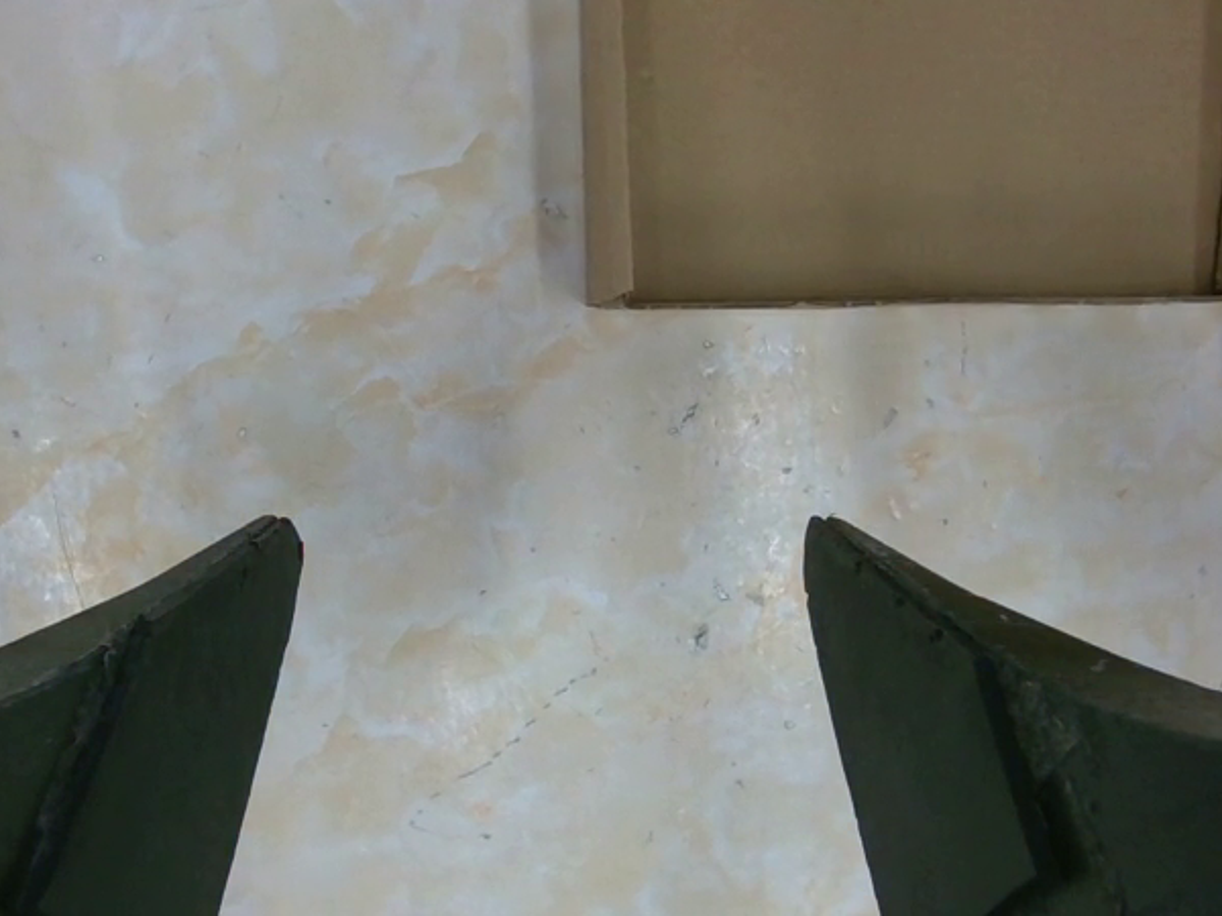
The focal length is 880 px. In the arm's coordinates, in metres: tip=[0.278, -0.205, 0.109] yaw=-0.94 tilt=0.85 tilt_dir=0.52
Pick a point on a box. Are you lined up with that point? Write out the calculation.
Box: at (903, 117)
Going straight down, the gripper lands at: (506, 489)
Offset right in the picture ~ 0.113 m
Offset up in the picture ~ 0.106 m
Picture right, in the arm's axes = (cos(yaw), sin(yaw)) = (cos(-0.94), sin(-0.94)) = (0.590, -0.808)
Picture up, in the arm's axes = (-sin(yaw), cos(yaw)) = (0.808, 0.590)
Move = offset right * picture right + offset up * picture up = 0.113 * (0.590, -0.808) + 0.106 * (0.808, 0.590) = (0.152, -0.029) m
Goal = tip + move = (0.278, -0.205) + (0.152, -0.029) = (0.430, -0.234) m
Length of the move = sqrt(0.152**2 + (-0.029)**2) = 0.155 m
Lined up (within 0.02 m)? 0.155 >= 0.02, so no
